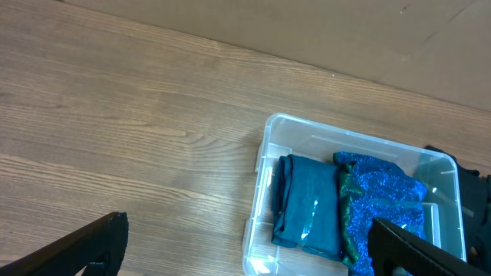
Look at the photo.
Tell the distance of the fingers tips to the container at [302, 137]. Around 422 millimetres to the container at [302, 137].
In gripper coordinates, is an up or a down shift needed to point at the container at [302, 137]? You'd move down.
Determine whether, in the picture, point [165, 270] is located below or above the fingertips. In the picture, point [165, 270] is below the fingertips.
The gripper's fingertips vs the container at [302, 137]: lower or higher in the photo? In the photo, the gripper's fingertips appear lower than the container at [302, 137].
